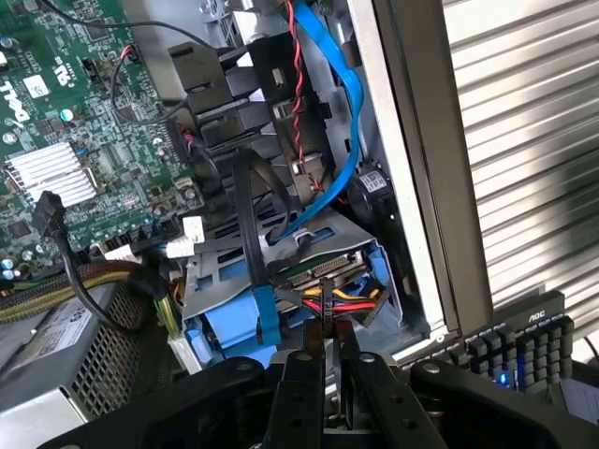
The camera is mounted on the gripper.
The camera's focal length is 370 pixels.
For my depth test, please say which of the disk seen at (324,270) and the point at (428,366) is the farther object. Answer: The disk seen at (324,270)
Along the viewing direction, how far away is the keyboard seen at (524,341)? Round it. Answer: About 0.43 metres
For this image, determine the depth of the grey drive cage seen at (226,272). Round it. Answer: About 0.23 metres
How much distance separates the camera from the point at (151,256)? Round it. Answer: About 0.26 metres
